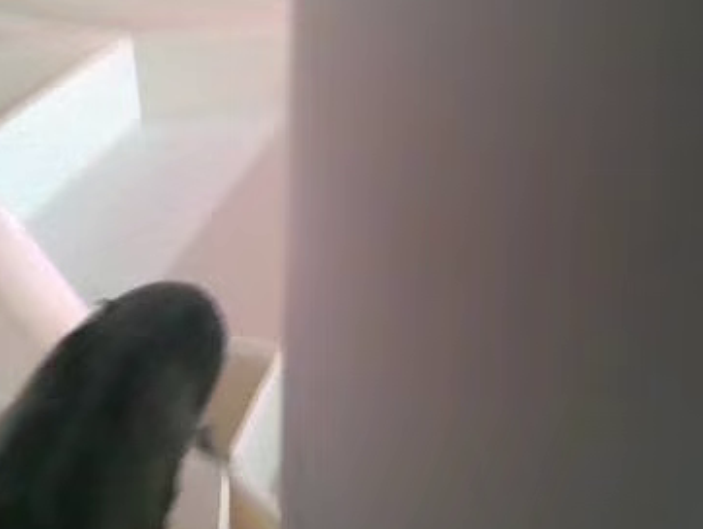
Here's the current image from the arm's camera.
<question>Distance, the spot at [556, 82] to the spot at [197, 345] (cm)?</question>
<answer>About 4.8 centimeters</answer>
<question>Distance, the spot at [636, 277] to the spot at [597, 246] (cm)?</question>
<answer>About 0.5 centimeters</answer>
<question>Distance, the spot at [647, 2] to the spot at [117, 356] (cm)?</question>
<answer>About 6.0 centimeters</answer>
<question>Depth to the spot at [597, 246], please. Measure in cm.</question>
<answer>About 6.5 centimeters</answer>
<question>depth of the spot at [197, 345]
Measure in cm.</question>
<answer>About 8.7 centimeters</answer>
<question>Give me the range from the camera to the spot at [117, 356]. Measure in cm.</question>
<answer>About 7.6 centimeters</answer>
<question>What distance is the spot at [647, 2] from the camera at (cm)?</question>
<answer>About 7.2 centimeters</answer>
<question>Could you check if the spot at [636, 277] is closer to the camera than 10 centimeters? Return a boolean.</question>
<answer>True</answer>
